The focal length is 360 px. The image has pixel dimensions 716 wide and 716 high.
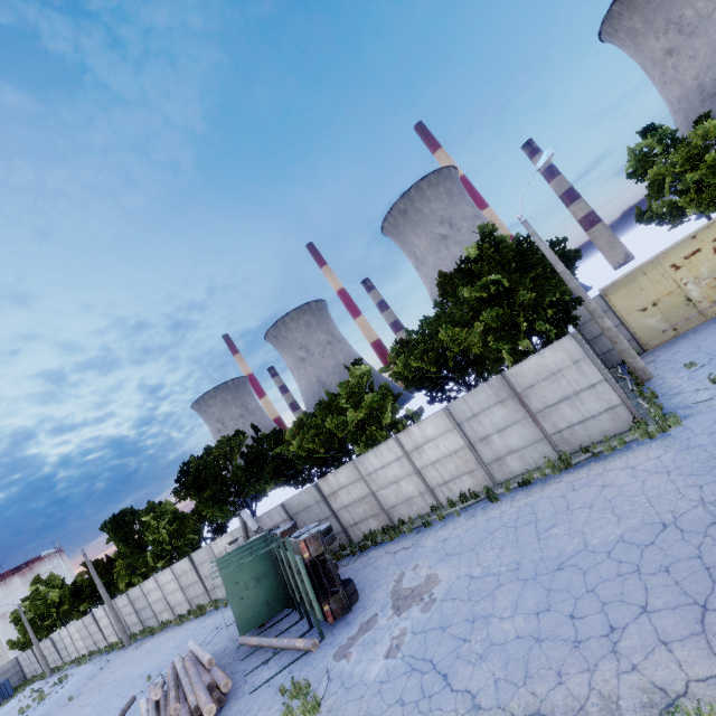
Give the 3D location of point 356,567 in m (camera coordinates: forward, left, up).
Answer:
(15.61, 0.07, -9.15)

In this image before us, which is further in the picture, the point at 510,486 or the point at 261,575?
the point at 261,575

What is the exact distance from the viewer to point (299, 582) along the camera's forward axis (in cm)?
1298

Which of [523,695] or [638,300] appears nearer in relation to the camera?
[523,695]

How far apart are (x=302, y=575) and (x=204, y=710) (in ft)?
14.3

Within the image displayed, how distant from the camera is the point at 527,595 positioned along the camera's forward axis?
318 inches

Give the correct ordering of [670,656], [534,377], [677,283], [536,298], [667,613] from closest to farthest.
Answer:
1. [670,656]
2. [667,613]
3. [534,377]
4. [536,298]
5. [677,283]

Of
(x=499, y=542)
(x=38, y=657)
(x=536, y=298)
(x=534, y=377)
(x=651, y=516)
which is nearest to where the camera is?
(x=651, y=516)

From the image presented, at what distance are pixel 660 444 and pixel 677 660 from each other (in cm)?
677

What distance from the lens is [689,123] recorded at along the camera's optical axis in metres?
68.8

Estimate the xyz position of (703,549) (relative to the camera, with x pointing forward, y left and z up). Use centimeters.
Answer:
(652, -628, -349)

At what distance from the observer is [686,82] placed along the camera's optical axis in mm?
66500

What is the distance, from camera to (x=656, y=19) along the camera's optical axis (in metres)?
65.9

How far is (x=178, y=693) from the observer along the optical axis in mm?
12648

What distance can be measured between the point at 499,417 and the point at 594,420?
3.14 metres

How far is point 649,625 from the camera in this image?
587 centimetres

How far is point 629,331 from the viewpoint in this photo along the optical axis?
18.5m

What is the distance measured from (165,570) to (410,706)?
90.8 feet

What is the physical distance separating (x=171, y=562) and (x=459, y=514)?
28.2 meters

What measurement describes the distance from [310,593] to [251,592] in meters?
5.74

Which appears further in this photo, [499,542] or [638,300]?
[638,300]

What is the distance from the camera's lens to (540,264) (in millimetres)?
17578

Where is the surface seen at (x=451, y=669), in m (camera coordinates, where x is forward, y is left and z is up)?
(7.49, -1.95, -6.52)
